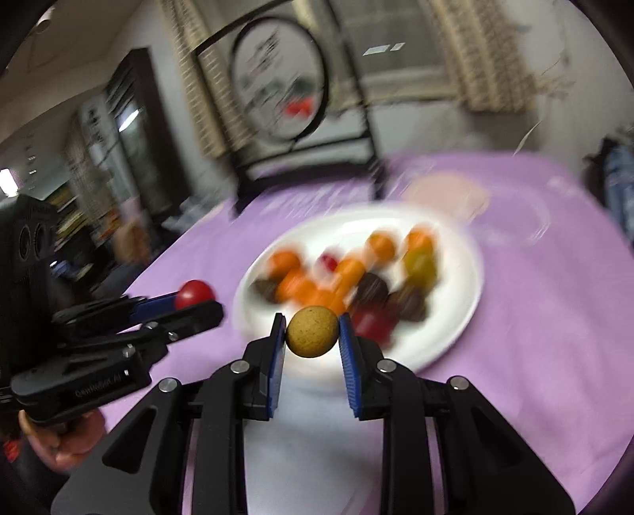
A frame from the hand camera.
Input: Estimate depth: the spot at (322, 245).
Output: 13.0 inches
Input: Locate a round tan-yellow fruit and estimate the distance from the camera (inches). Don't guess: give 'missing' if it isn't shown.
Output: (312, 332), 4.2 inches
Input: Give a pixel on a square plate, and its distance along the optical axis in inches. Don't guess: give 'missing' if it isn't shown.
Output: missing
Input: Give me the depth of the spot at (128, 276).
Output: 56.7 inches
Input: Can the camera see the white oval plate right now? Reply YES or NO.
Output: YES
